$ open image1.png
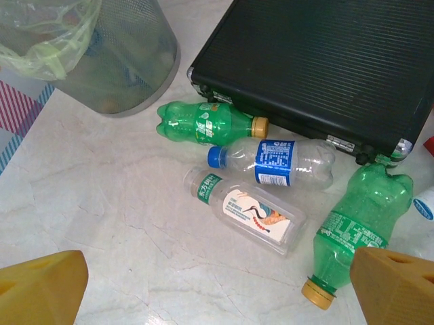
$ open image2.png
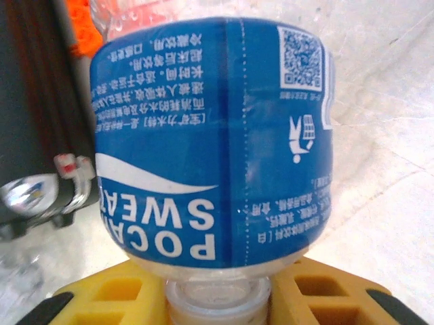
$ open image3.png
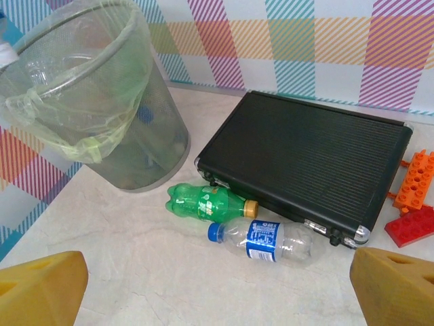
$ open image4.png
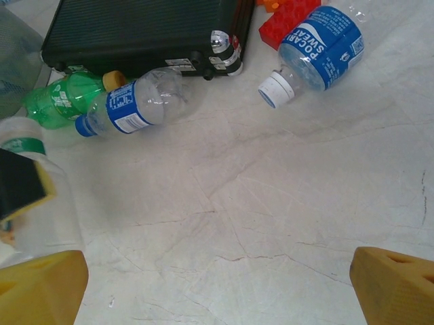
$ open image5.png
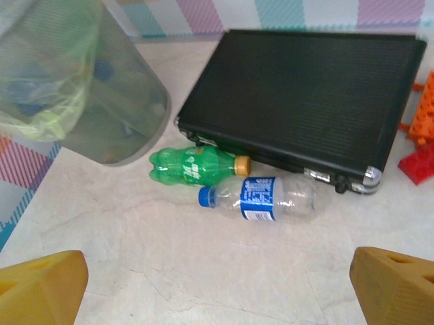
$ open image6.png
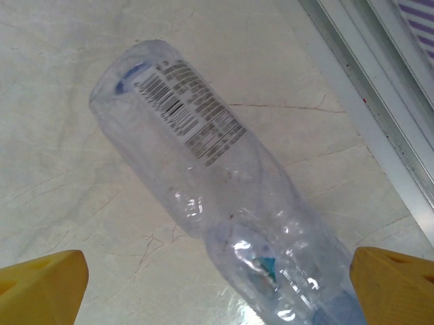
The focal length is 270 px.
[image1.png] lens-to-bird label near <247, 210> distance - 0.299 meters.
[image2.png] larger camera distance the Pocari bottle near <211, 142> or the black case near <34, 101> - The black case.
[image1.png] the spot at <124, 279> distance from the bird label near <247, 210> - 0.220 meters.
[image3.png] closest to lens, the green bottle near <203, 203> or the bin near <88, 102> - The bin.
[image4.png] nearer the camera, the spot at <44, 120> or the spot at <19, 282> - The spot at <19, 282>.
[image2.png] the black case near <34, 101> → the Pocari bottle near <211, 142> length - 0.131 meters.
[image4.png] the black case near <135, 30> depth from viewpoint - 0.313 meters.
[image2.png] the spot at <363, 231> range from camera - 0.141 meters.
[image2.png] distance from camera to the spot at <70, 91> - 0.166 meters.
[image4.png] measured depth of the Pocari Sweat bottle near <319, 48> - 0.220 meters.
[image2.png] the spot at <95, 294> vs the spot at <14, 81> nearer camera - The spot at <95, 294>.
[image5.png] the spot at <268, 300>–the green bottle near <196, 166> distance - 0.196 meters.
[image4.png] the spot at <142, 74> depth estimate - 0.349 meters.
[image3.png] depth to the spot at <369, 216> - 0.339 meters.
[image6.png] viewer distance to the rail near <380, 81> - 0.143 meters.
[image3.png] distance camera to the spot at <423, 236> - 0.352 meters.
